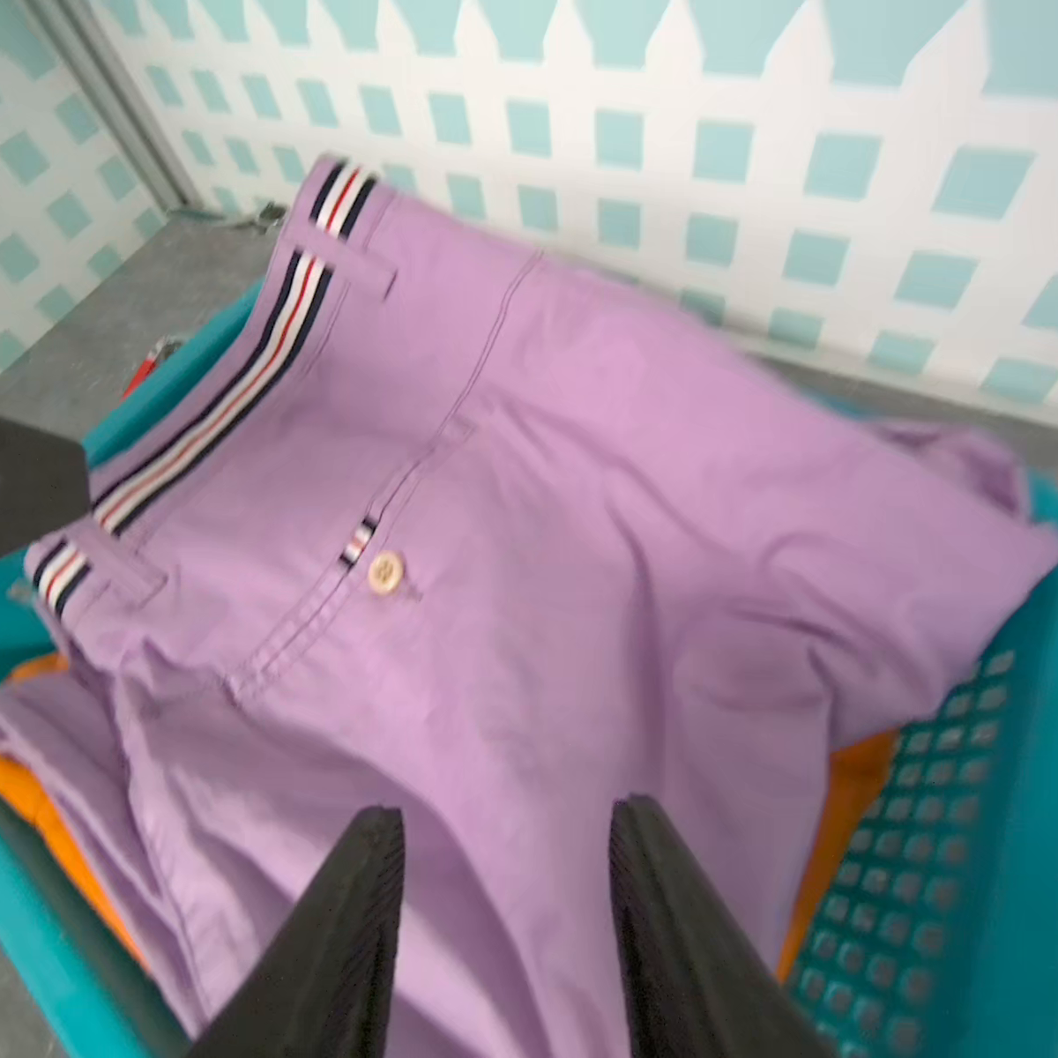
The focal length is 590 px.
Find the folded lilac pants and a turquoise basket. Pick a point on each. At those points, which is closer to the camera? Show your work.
Folded lilac pants: at (544, 549), depth ≈ 21.1 cm
Turquoise basket: at (1000, 779), depth ≈ 15.1 cm
Comparison: 15.1 < 21.1
Answer: turquoise basket
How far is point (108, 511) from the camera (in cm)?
24.6
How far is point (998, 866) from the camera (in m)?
0.139
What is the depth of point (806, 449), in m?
0.186
